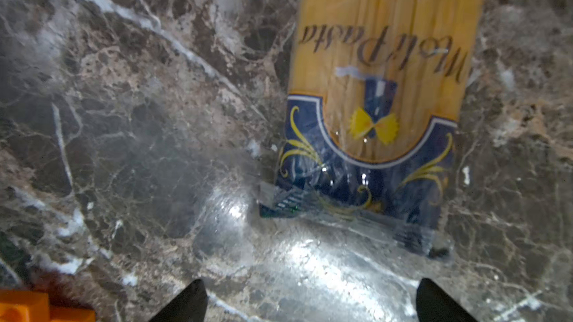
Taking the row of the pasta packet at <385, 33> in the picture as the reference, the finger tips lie below it.
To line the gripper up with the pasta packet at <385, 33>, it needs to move 2.7 centimeters to the right.
